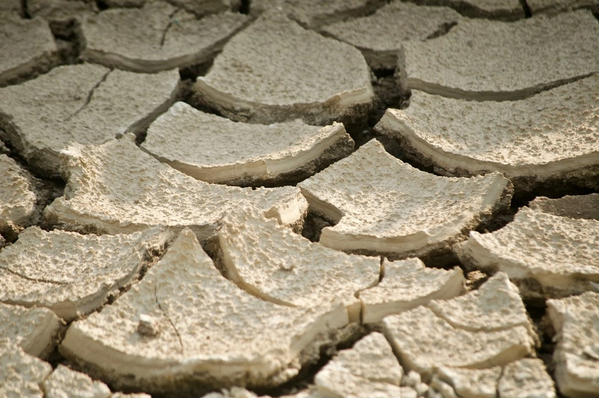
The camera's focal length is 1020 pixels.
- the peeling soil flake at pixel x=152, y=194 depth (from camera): 28 inches
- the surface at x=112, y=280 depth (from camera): 24 inches
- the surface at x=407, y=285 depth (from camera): 24 inches
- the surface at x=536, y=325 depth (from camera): 23 inches
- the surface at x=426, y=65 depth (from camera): 33 inches
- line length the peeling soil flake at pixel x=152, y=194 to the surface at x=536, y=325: 11 inches
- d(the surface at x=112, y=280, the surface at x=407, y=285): 7 inches
